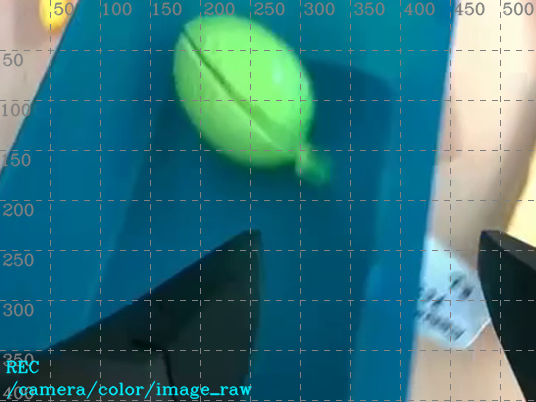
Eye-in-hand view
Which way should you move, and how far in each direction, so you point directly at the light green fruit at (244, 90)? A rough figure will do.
45 millimetres to the left and 22 millimetres up, roughly.
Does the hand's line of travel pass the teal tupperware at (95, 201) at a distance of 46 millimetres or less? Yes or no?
no
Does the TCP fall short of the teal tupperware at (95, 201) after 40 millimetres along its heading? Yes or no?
yes
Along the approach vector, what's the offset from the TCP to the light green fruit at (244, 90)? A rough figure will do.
Something like 74 millimetres.
